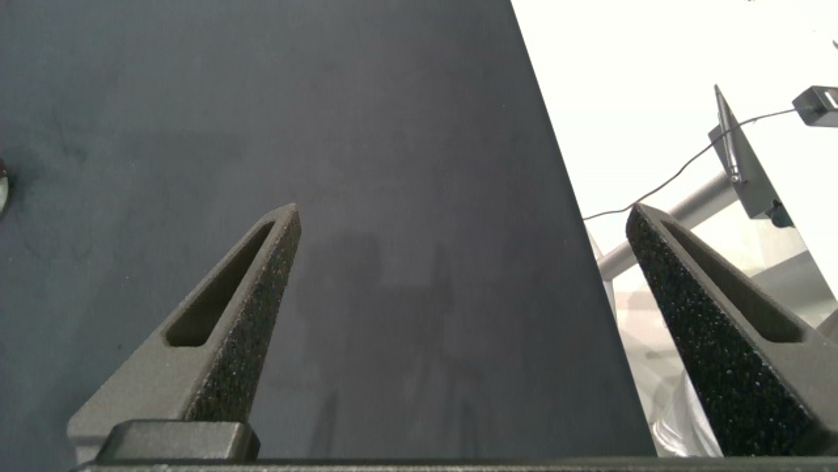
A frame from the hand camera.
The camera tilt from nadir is 28 degrees.
